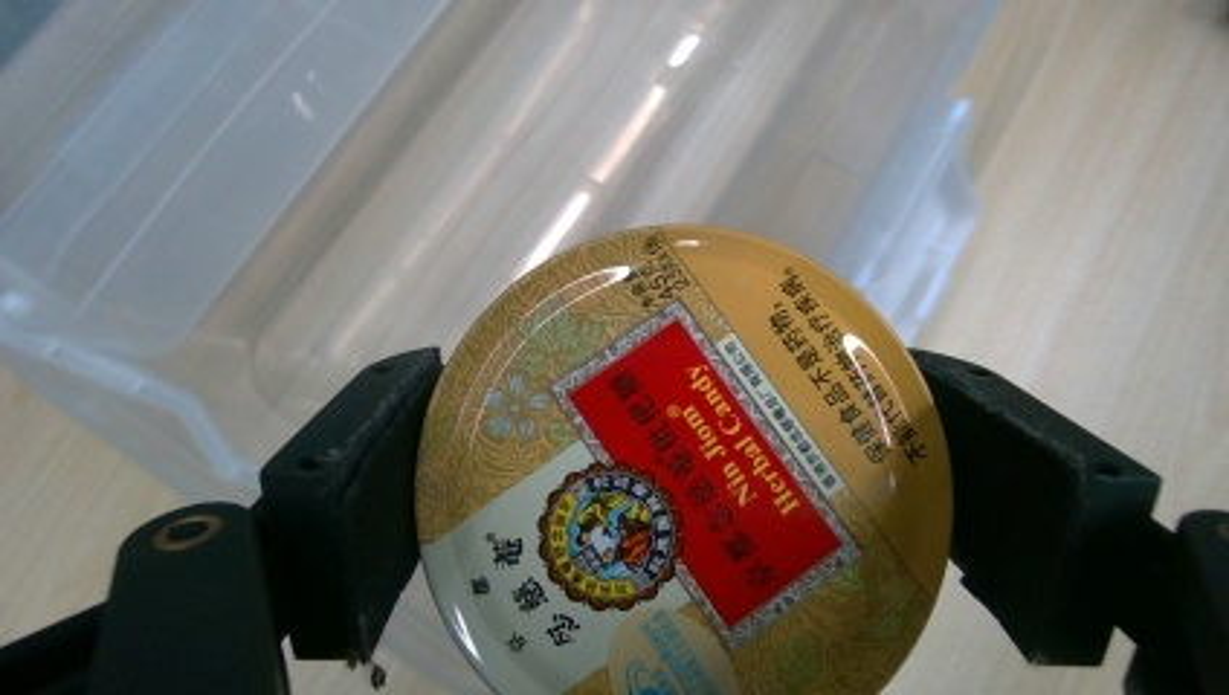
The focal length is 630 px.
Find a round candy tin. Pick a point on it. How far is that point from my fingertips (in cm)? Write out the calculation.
Where the fingertips would meet: pixel (668, 389), depth ≈ 11.4 cm
Round candy tin: pixel (685, 476), depth ≈ 7.7 cm
Ahead = object depth − fingertip depth = 7.7 − 11.4 = -3.7 cm
Right of the fingertips ≈ -0.1 cm
Down from the fingertips ≈ 0.8 cm
Straight-line distance = √(ahead² + right² + down²) = √((-3.7)² + (-0.1)² + 0.8²) = 3.8 cm
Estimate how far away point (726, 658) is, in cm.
7.5
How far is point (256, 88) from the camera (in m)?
0.28
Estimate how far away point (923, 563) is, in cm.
7.6
